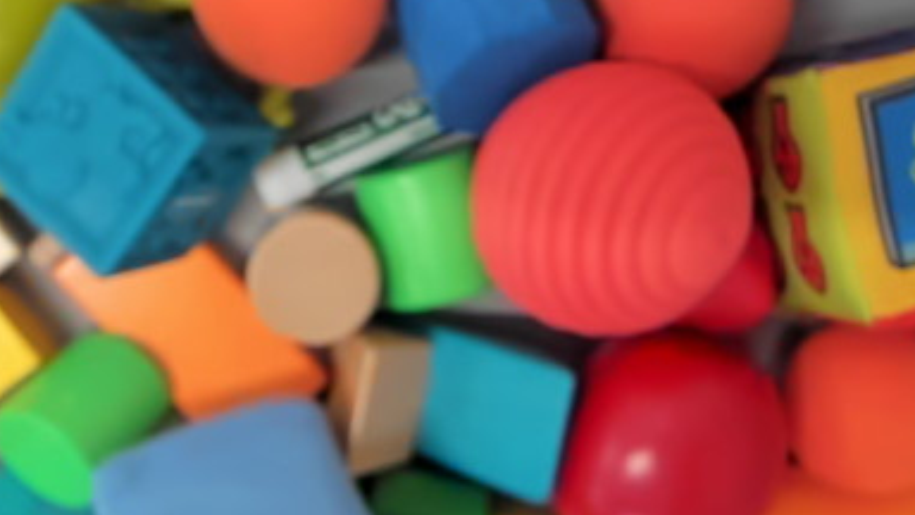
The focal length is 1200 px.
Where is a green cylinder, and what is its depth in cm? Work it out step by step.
Location: (96, 401)
Edges: (22, 479), (141, 348)
Apparent size = sqrt((141 - 22)^2 + (479 - 348)^2) = 177 px
True size ≈ 5.8 cm
Depth = focal length * true size / apparent size = 1200 * 5.8 / 177 = 39.3 cm
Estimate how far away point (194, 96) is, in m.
0.344
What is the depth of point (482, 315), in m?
0.434
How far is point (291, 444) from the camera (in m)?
0.368
